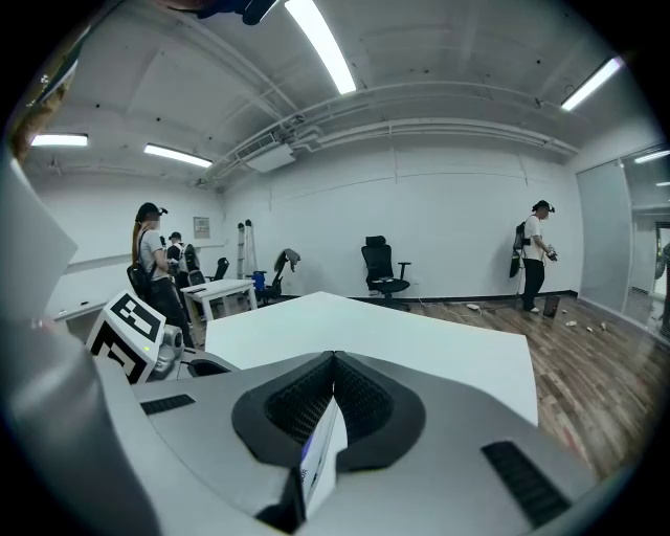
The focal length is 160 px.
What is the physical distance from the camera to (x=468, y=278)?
2084mm

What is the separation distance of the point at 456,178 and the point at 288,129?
9.147 ft

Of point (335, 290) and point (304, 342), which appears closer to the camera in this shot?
point (304, 342)

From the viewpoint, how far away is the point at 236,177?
10.089 ft

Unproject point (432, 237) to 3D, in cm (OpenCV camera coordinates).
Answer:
(148.2, -54.8, 217.9)

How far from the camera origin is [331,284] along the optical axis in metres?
2.852

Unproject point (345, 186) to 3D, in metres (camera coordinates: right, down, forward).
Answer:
(0.156, -1.453, 2.468)

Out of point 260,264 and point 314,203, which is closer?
point 314,203

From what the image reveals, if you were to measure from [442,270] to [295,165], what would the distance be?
10.627ft

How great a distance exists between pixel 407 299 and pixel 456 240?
123.6 cm

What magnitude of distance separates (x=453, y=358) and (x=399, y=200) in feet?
8.128

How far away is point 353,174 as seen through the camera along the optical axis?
239.1cm

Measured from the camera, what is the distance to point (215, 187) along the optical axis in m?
3.087

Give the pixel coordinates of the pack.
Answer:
[320, 461]

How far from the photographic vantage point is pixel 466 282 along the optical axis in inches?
82.98

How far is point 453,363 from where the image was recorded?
26.6 centimetres

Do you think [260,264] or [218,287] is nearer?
[218,287]

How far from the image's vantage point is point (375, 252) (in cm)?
235.9
